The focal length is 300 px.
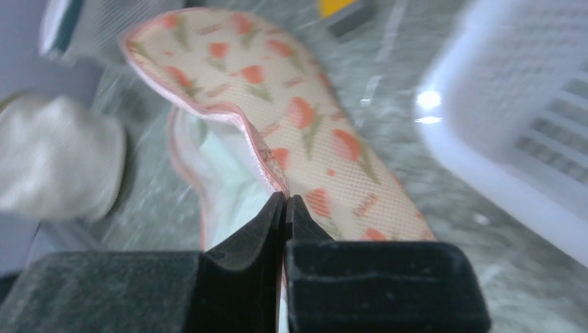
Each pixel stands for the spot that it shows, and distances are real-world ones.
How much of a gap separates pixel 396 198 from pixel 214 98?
0.164 meters

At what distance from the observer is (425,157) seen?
9.64 inches

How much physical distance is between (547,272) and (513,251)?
2.1 cm

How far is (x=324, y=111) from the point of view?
0.863 feet

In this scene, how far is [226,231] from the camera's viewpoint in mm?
295

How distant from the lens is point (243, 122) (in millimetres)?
175

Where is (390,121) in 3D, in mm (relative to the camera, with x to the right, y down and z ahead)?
(80, -39, 265)

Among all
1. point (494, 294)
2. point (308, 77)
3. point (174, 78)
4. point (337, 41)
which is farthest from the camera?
point (337, 41)

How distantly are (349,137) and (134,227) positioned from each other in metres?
0.337

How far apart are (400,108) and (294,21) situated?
0.166 m

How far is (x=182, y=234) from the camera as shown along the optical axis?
36.8cm

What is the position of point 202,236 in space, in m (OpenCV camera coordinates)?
(-0.106, 0.079, 0.330)

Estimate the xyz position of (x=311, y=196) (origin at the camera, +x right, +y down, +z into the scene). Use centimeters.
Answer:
(0.9, 2.4, 22.5)

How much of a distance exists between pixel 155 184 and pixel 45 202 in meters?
0.131

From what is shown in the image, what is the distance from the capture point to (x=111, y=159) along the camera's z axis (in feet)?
1.360

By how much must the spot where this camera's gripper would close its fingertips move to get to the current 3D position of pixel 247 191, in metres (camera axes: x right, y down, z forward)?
(-0.044, 0.007, 0.143)

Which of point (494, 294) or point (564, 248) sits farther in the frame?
point (494, 294)

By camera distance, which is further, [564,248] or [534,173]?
[534,173]

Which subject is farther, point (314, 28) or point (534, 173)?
point (314, 28)

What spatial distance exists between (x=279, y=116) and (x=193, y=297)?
0.224 m

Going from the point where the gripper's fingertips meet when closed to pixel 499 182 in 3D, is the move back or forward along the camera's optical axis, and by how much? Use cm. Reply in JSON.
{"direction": "back", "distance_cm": 2.0}

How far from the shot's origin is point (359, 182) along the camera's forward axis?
23.3cm

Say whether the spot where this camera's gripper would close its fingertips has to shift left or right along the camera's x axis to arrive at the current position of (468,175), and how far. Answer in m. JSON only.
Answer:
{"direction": "right", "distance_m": 0.082}

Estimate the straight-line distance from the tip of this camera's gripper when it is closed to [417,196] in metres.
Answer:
0.138

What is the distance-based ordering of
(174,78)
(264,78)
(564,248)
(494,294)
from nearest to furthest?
1. (564,248)
2. (494,294)
3. (174,78)
4. (264,78)

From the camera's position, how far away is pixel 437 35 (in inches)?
10.13

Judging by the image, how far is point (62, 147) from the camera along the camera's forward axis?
0.372 m
